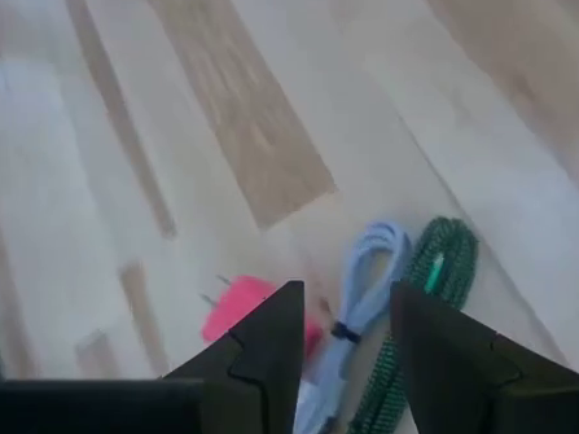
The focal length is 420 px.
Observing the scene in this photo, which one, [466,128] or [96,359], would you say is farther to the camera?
[96,359]

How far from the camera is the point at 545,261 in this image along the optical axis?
0.556 ft

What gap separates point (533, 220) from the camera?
175 millimetres

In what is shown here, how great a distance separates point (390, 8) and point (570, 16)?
3.36 inches

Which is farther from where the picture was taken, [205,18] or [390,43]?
[205,18]

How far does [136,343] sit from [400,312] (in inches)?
7.09

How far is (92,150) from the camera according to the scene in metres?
0.28

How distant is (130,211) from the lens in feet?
0.83

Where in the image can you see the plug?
(237,311)

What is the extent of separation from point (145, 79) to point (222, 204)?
0.347 ft

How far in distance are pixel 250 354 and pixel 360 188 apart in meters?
0.15

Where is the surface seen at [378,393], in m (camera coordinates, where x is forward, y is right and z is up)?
(0.172, 0.037, -0.073)

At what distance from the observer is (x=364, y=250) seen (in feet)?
0.63

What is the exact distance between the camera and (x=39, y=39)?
12.61 inches

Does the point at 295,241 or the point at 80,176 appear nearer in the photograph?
the point at 295,241

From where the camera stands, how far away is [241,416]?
0.150 feet

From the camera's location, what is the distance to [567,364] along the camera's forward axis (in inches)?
6.25

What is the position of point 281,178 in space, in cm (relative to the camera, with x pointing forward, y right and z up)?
(22.2, -0.4, 2.0)
